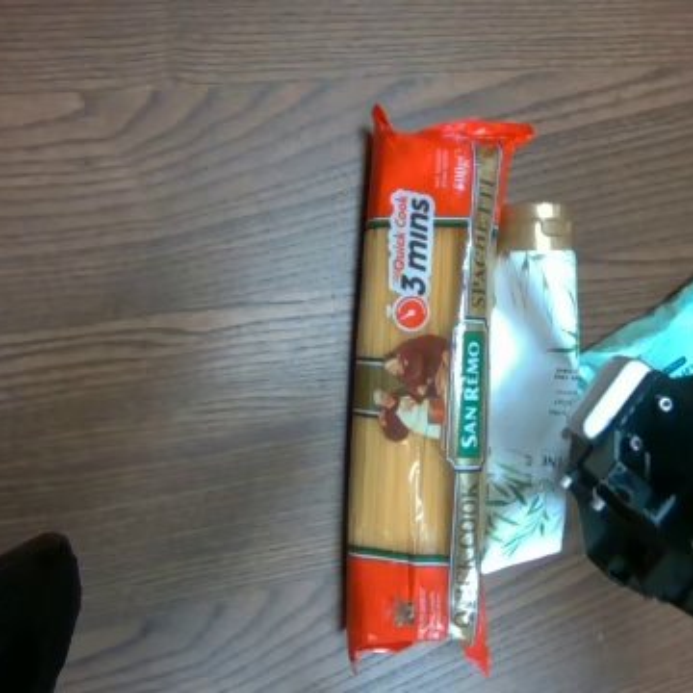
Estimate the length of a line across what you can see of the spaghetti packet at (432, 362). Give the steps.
Actual size ≈ 28.4 cm
Opposite edges: (409, 646), (452, 124)
Size in the image = √((452 - 409)² + (646 - 124)²) = 524 px
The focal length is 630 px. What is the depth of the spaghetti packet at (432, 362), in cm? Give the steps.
Distance from the camera = focal length · actual size / size in the image = 630 · 28.4 / 524 = 34.1 cm
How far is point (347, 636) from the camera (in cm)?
36.5
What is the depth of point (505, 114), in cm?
38.8
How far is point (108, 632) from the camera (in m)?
0.334
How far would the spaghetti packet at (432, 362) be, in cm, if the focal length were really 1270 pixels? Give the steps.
Distance from the camera = focal length · actual size / size in the image = 1270 · 28.4 / 524 = 68.8 cm
